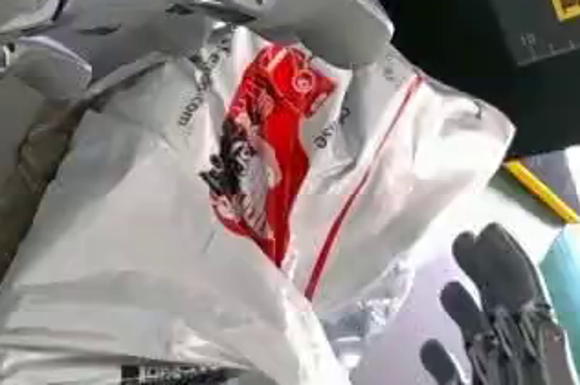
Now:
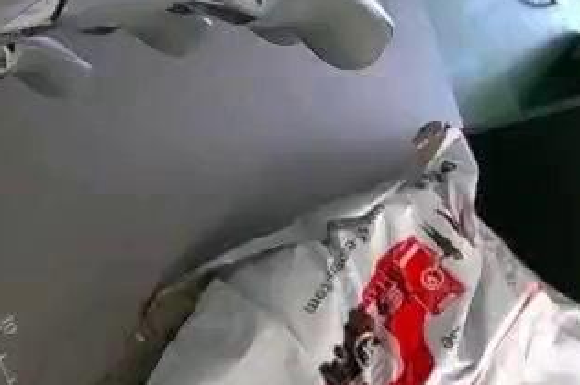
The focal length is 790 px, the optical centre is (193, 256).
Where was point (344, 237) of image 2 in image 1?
[207, 51]
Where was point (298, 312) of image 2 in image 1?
[173, 126]
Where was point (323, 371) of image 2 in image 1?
[205, 177]
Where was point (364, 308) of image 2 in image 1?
[234, 119]
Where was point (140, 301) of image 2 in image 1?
[14, 143]
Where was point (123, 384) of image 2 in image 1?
[7, 227]
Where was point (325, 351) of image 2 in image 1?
[203, 160]
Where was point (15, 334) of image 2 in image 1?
out of view
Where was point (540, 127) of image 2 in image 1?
out of view
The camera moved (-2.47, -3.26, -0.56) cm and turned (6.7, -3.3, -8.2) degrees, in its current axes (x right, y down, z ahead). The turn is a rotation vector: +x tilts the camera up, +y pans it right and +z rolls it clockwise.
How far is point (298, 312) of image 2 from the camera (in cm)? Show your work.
Match in image 1: (173, 126)
Lens distortion: small
Without the rotation = (173, 126) rotated by (-6.7, 3.3, 8.2) degrees = (230, 221)
Shift in y = 221 − 312 = -91 px
Pixels from centre = 221 − 256 = -35 px
Depth = (focal length × move down − pixels from centre × move ahead) ÷ shift = (790 × (-3.26) − (-35) × (-0.56)) ÷ (-91) = (-2575.4 − 19.6) ÷ (-91) = -2595 ÷ (-91) = 28.5 cm
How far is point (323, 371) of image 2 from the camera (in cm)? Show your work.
Match in image 1: (205, 177)
Lens distortion: small
Without the rotation = (205, 177) rotated by (-6.7, 3.3, 8.2) degrees = (255, 275)
Shift in y = 275 − 371 = -96 px
Pixels from centre = 275 − 256 = 19 px
Depth = (focal length × move down − pixels from centre × move ahead) ÷ shift = (790 × (-3.26) − 19 × (-0.56)) ÷ (-96) = (-2575.4 − (-10.64)) ÷ (-96) = -2564.76 ÷ (-96) = 26.7 cm
